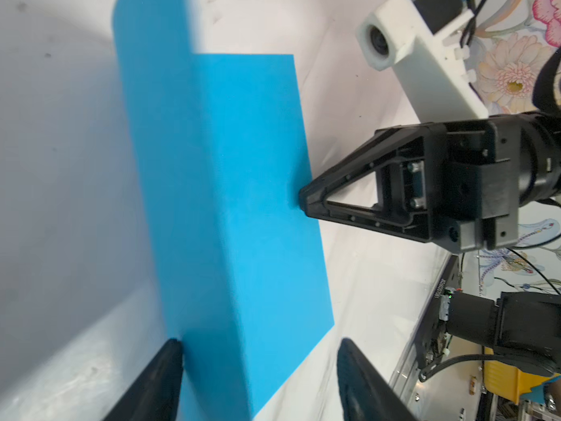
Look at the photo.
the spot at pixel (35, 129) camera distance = 8.5 cm
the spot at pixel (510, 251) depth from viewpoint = 66.1 cm
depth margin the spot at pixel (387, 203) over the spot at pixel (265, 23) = 3.8 cm
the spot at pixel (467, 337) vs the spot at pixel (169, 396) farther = The spot at pixel (467, 337)
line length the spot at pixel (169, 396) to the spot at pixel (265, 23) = 17.2 cm
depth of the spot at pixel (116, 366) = 11.1 cm
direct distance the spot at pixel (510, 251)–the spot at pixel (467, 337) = 35.9 cm
